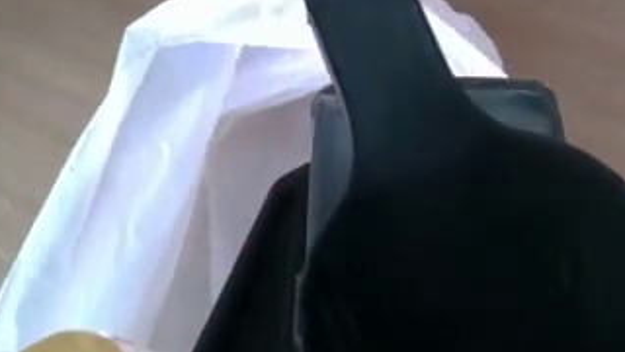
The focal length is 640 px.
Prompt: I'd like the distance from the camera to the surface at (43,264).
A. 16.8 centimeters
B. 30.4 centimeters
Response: B.

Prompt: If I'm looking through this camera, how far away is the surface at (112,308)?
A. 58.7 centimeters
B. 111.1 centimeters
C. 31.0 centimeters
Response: C.

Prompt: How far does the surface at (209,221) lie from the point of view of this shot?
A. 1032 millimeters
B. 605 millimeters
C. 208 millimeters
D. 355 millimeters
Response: D.

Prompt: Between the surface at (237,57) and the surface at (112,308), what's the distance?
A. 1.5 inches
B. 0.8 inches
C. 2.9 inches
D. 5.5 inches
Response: D.

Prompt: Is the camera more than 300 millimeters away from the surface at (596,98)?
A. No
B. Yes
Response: B.

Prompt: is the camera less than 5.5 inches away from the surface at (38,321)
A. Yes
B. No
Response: B.

